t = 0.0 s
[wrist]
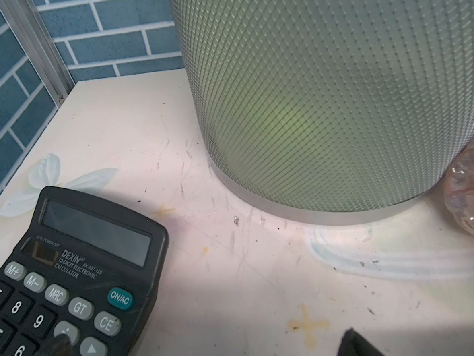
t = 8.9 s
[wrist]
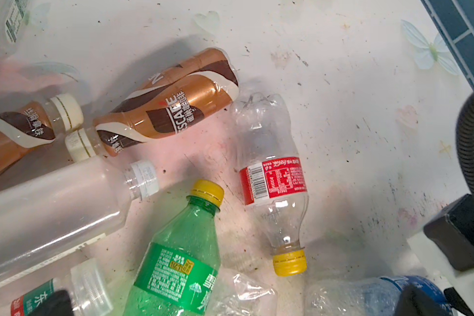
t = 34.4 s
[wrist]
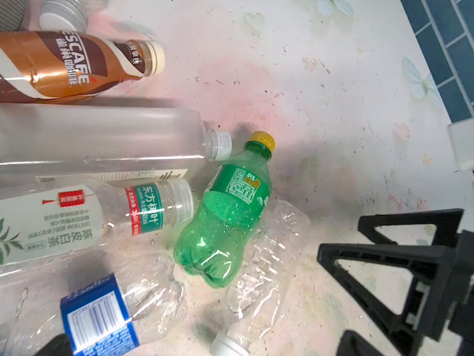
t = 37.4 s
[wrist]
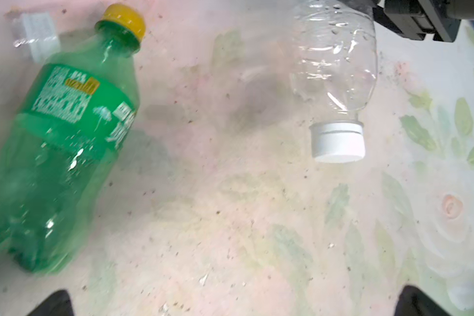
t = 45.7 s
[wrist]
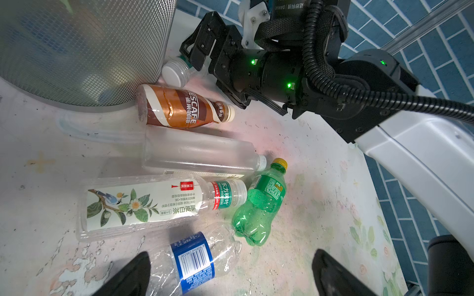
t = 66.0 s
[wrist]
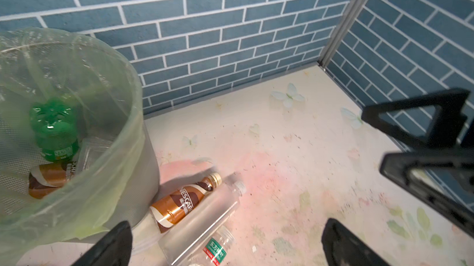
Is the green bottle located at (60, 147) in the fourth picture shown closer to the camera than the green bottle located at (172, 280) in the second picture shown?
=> yes
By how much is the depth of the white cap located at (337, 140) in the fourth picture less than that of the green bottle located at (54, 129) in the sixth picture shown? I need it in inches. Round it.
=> 5 inches
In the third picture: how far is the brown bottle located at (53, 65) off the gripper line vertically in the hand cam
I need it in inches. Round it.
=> 3 inches up
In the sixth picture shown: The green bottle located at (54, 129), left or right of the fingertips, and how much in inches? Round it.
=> 11 inches to the left
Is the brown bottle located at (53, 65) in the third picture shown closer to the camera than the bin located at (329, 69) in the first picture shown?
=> no
